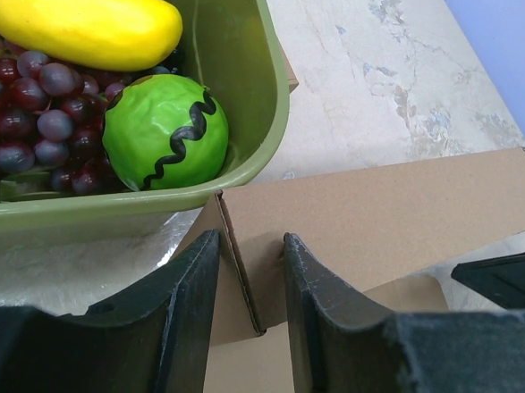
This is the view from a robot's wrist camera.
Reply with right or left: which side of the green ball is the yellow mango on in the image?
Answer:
Left
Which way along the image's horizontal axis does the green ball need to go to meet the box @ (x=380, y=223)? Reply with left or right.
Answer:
Right
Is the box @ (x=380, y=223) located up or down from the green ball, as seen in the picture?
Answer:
Down
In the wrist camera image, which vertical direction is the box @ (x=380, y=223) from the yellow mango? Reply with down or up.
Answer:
Down
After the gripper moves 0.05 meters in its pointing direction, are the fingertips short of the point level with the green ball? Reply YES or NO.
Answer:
YES
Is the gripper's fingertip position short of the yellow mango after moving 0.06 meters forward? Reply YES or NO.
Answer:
YES
